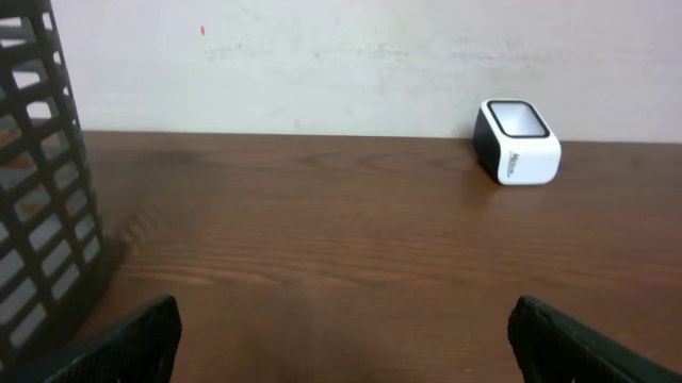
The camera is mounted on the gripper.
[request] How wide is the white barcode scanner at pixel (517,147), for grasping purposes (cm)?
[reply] 12 cm
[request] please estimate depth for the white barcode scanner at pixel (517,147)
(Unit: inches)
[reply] 18 in
